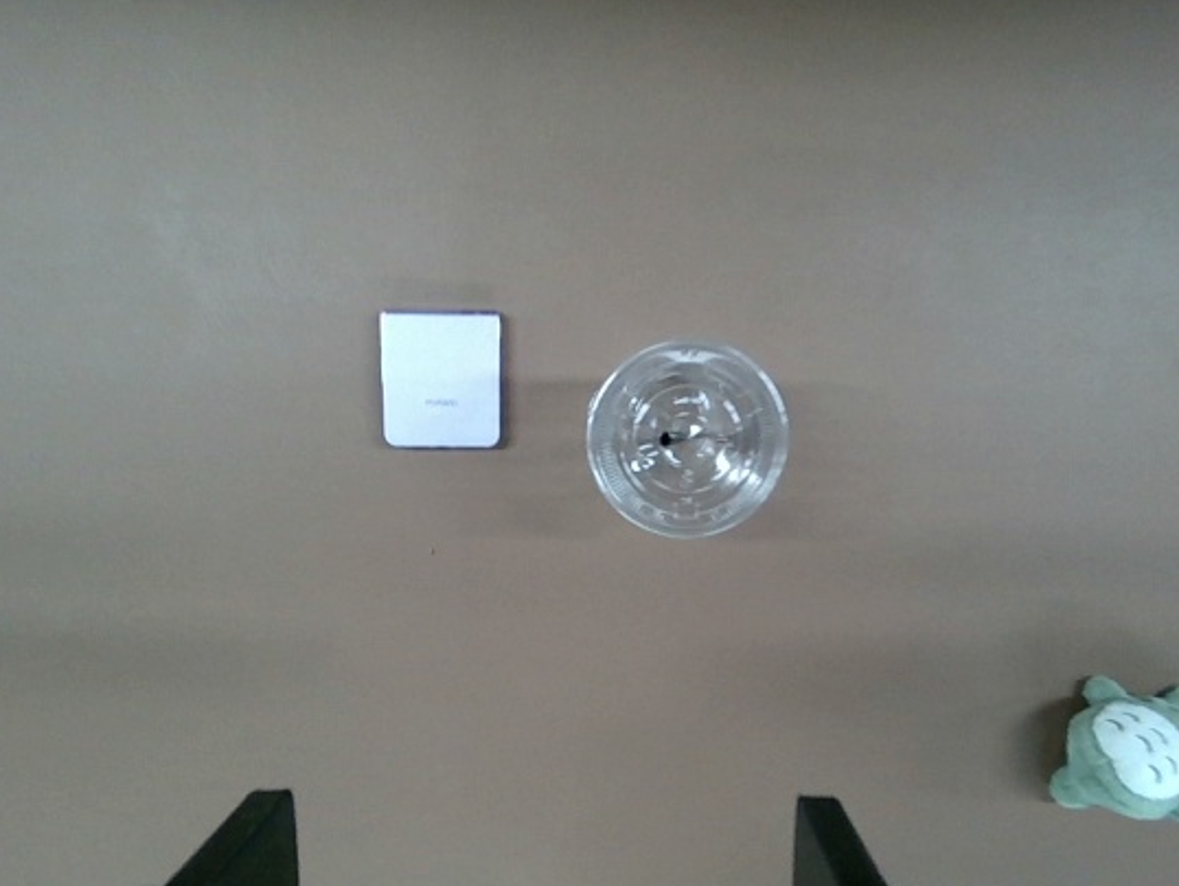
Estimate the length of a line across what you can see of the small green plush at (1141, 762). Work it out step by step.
Real size ≈ 7.7 cm
Opposite edges: (1132, 816), (1152, 699)
Apparent size = √((1152 - 1132)² + (816 - 699)²) = 119 px
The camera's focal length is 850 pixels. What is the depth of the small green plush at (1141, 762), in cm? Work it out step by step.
Depth = focal length × real size / apparent size = 850 × 7.7 / 119 = 55.0 cm
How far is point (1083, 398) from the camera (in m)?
0.559
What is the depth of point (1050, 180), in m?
0.535
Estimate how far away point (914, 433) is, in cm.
56.3
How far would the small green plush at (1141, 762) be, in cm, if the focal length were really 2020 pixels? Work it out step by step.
Depth = focal length × real size / apparent size = 2020 × 7.7 / 119 = 130.7 cm
